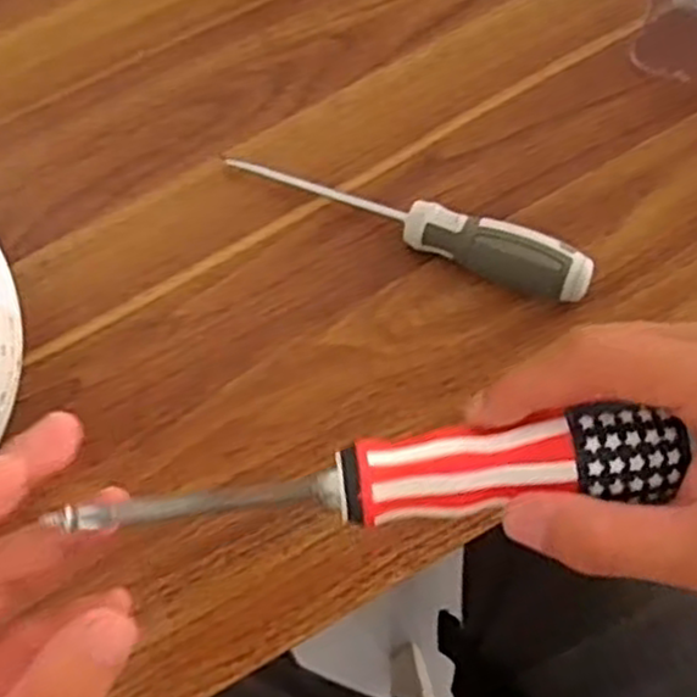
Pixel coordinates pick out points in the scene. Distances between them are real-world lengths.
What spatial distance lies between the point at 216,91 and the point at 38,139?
0.091 meters

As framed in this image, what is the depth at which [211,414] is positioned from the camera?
0.405m

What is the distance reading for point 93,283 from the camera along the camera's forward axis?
431 millimetres

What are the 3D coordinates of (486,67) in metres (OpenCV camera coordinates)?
(0.070, -0.142, 0.430)

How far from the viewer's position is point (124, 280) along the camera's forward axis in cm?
43.0

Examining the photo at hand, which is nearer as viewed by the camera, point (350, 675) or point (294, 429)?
point (294, 429)

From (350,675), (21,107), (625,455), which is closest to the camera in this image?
(625,455)

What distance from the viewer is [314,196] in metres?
0.425

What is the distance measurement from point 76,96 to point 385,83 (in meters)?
0.158

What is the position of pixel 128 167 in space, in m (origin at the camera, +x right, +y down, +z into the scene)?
(-0.108, -0.090, 0.442)

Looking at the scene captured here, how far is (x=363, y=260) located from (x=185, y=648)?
0.189 meters

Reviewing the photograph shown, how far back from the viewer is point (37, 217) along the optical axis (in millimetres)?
437

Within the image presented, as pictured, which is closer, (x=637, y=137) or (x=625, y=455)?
(x=625, y=455)

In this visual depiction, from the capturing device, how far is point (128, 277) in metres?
0.431

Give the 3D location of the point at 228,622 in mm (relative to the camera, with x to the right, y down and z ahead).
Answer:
(-51, 118, 384)

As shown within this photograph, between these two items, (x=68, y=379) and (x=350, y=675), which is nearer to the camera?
(x=68, y=379)

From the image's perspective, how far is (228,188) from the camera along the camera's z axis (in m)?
0.435

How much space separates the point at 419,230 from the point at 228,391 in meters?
0.115

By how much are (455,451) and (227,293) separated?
0.204 meters

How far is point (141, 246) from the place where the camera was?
43.4 cm

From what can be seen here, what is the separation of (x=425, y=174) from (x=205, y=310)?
12.5 centimetres

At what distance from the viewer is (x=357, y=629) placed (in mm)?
1081

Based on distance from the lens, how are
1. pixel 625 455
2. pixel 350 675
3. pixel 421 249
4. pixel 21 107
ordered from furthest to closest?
pixel 350 675 > pixel 21 107 > pixel 421 249 > pixel 625 455
